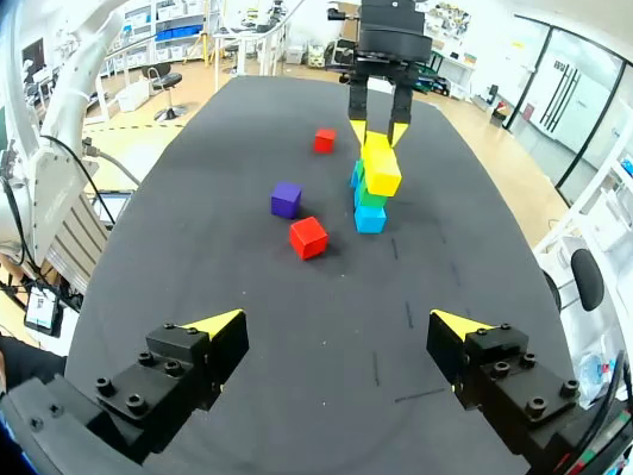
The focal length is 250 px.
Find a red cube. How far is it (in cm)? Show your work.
Location: (308, 237)
Edge pixels: (298, 222), (318, 254)
Size in pixels = √((318 − 298)² + (254 − 222)²) = 38 px
True size ≈ 4.2 cm
Depth = focal length × true size / size in pixels = 250 × 4.2 / 38 = 27.6 cm
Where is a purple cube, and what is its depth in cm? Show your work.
Location: (284, 199)
Edge pixels: (283, 216), (287, 182)
Size in pixels = √((287 − 283)² + (216 − 182)²) = 34 px
True size ≈ 4.3 cm
Depth = focal length × true size / size in pixels = 250 × 4.3 / 34 = 31.6 cm
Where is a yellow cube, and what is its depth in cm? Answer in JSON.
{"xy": [380, 162], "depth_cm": 27.4}
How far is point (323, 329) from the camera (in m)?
0.228
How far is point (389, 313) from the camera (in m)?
0.254
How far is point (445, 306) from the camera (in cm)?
27.1
